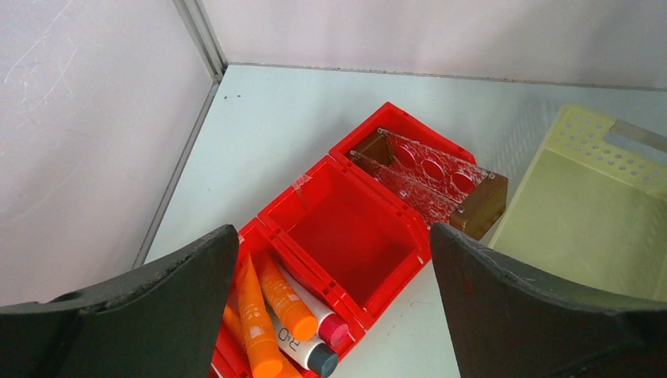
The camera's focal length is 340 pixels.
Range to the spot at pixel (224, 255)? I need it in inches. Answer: Looks like 5.2 in.
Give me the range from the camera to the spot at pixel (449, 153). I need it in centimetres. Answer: The camera is 43.5 cm from the spot at pixel (449, 153).
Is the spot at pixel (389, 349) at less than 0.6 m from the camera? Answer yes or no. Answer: Yes
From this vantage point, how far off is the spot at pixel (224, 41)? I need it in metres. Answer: I'd say 0.630 m.
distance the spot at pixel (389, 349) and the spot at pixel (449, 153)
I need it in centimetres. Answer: Around 25.1 cm.
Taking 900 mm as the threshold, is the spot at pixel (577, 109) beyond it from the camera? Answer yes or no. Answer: No
